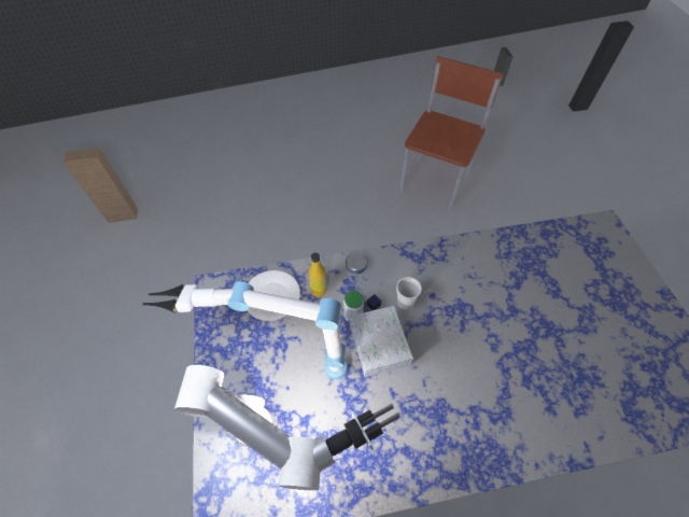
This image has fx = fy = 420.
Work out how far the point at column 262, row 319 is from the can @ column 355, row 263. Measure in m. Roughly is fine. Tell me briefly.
Estimated: 0.4 m.
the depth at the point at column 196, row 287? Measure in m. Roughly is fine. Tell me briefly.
Approximately 1.2 m.
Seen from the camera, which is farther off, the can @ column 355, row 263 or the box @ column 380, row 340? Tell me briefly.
The can sits farther back.
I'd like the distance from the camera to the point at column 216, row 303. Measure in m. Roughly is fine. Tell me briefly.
About 1.2 m from the camera.
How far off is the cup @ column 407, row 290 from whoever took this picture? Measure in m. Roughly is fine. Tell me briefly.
Its depth is about 1.6 m.
